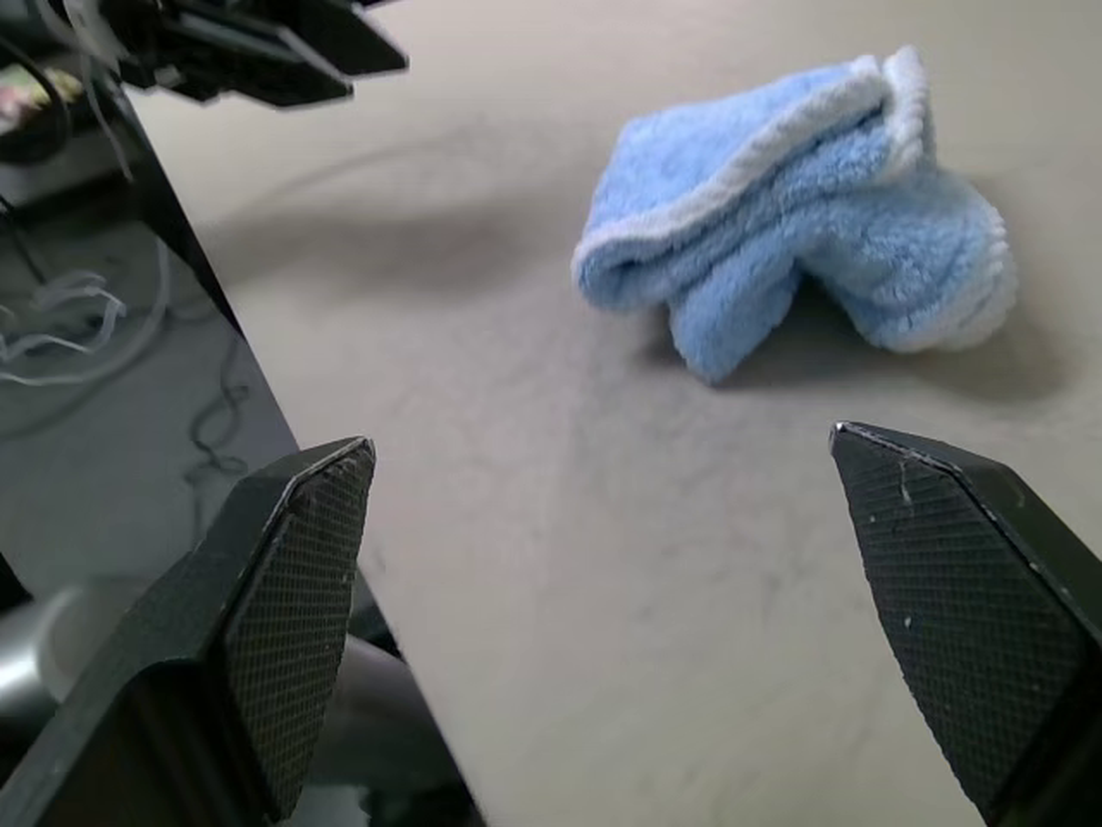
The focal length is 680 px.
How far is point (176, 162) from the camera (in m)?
0.413
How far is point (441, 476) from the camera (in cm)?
20.4
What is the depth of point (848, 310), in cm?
20.3
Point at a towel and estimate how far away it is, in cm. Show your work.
Position in the image: (779, 185)
Opposite edges: (581, 289), (969, 187)
Size in the image = √((969 - 581)² + (289 - 187)²) = 401 px
Real size ≈ 11.2 cm
Depth = focal length · real size / size in the image = 680 · 11.2 / 401 = 19.0 cm
